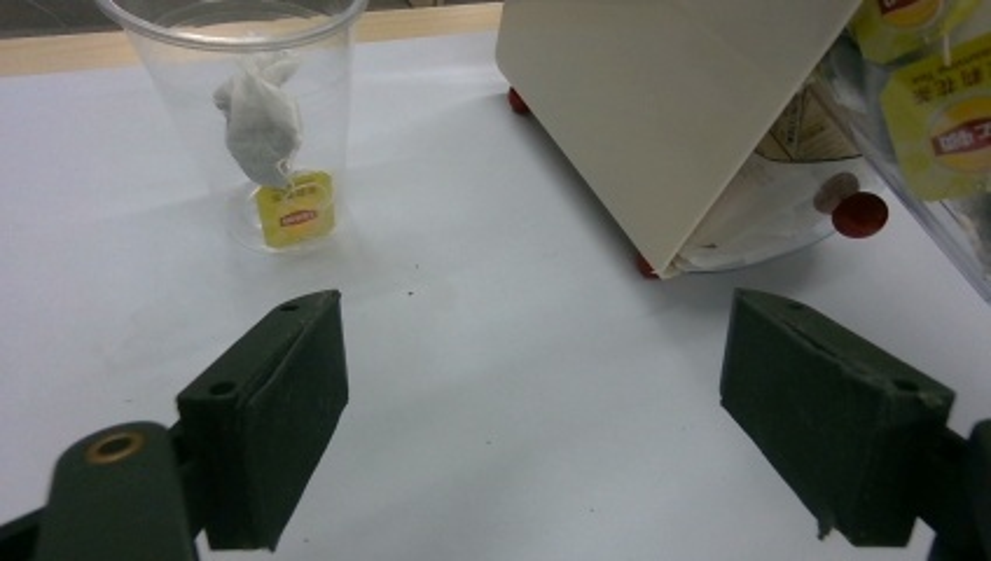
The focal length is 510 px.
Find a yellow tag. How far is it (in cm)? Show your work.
Location: (293, 206)
Edge pixels: (259, 217), (330, 201)
Apparent size = √((330 − 259)² + (217 − 201)²) = 73 px
Actual size ≈ 2.6 cm
Depth = focal length × actual size ÷ apparent size = 510 × 2.6 ÷ 73 = 18.2 cm
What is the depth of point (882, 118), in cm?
12.4
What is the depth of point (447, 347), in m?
0.19
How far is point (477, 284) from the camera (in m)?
0.21
